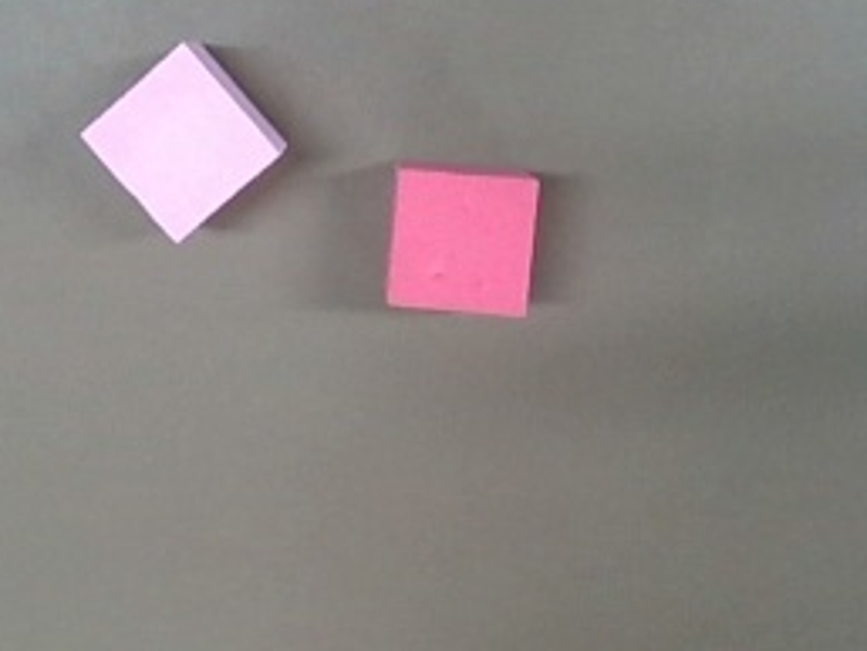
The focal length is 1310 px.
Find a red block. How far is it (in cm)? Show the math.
Pixel: (463, 244)
Endpoints: (393, 236), (535, 247)
Size in the image = √((535 − 393)² + (247 − 236)²) = 142 px
Real size ≈ 6.0 cm
Distance from the camera = focal length × real size / size in the image = 1310 × 6.0 / 142 = 55.4 cm
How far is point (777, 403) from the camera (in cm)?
62.4
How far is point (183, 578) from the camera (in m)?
0.660
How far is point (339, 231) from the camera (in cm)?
62.4
